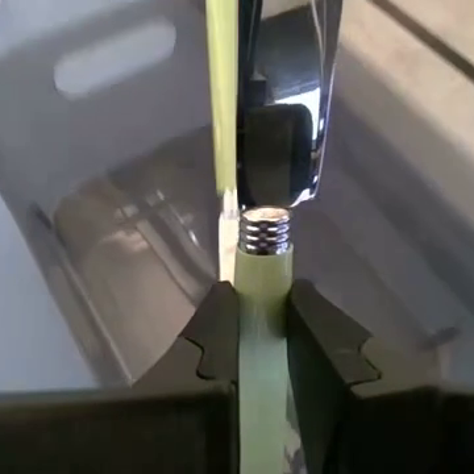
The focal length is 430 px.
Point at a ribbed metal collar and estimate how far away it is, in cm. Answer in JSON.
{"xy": [265, 233], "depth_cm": 9.6}
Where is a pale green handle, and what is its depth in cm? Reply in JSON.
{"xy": [254, 279], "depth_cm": 9.5}
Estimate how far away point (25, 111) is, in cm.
24.3
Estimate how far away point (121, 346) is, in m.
0.186
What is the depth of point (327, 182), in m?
0.221
